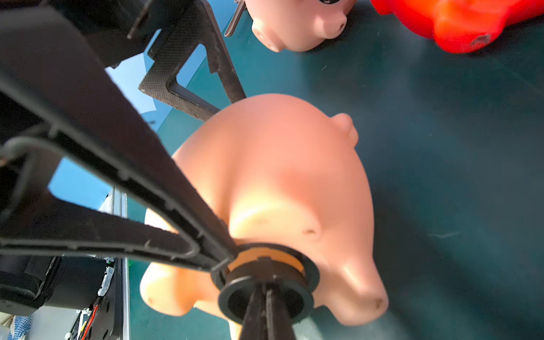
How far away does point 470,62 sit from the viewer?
0.149m

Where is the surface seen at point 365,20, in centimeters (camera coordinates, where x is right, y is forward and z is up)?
(8.7, 23.0, 13.0)

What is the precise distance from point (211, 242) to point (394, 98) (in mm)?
154

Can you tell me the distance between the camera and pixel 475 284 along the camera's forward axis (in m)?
0.106

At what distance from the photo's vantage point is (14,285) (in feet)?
0.832

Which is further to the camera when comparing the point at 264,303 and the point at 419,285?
the point at 419,285

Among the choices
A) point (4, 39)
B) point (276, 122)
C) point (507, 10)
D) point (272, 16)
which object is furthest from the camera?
point (272, 16)

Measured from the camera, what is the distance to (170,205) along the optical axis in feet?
0.241

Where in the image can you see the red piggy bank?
[474,8]

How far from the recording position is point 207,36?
0.140 m

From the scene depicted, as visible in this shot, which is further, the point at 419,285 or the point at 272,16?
the point at 272,16

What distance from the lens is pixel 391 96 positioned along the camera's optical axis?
6.84 inches

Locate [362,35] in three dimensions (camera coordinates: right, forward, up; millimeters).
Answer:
(82, 223, 113)

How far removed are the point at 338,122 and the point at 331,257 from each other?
0.194 ft

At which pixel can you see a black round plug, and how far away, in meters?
(228, 301), 0.092 meters

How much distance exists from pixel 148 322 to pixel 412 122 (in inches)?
11.30

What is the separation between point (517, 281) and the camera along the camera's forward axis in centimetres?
9.9

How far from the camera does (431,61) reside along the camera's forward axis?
0.544 ft

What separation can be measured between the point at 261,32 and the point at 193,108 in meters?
0.121
